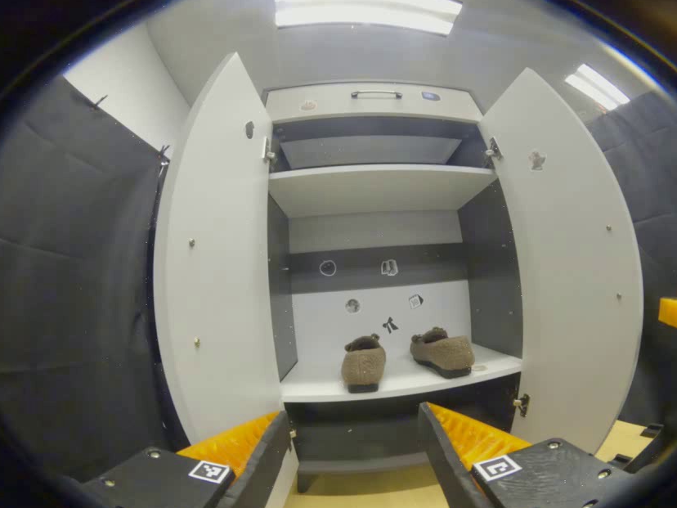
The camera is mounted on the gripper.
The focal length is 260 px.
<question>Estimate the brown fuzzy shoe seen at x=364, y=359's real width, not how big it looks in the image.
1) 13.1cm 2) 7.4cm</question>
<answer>2)</answer>
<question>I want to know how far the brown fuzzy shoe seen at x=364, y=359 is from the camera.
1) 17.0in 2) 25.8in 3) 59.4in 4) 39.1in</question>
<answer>1)</answer>
